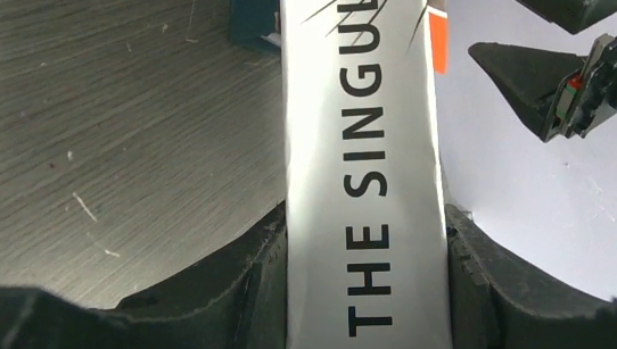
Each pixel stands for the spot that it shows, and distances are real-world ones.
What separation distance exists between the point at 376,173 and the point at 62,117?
177mm

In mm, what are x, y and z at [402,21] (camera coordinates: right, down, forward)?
(24, -39, 121)

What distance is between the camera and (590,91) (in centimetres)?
25.9

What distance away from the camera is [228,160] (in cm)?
31.3

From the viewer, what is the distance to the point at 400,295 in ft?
0.37

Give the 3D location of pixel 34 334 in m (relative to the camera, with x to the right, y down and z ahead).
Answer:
(-0.021, 0.013, 0.042)

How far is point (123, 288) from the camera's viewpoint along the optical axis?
25.9 centimetres

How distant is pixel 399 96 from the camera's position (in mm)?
119

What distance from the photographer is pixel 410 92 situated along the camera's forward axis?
0.12 metres

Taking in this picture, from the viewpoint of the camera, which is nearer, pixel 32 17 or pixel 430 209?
pixel 430 209

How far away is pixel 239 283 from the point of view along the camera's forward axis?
0.290 feet

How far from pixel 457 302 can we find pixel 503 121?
473 mm

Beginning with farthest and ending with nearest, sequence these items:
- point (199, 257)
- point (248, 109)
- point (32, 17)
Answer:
point (248, 109), point (199, 257), point (32, 17)

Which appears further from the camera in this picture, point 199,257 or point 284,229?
point 199,257

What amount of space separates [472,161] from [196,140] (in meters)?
0.39

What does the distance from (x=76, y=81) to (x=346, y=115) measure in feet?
0.56

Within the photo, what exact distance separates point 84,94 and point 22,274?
83mm

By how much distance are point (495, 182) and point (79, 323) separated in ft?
1.95

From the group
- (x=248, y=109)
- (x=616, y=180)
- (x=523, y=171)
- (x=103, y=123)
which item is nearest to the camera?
(x=103, y=123)

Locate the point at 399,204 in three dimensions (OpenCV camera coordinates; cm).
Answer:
(2.2, 0.7, 11.5)

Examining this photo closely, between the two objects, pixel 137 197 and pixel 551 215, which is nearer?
pixel 137 197

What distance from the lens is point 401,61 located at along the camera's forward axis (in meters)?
0.12

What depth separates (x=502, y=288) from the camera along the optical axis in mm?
79
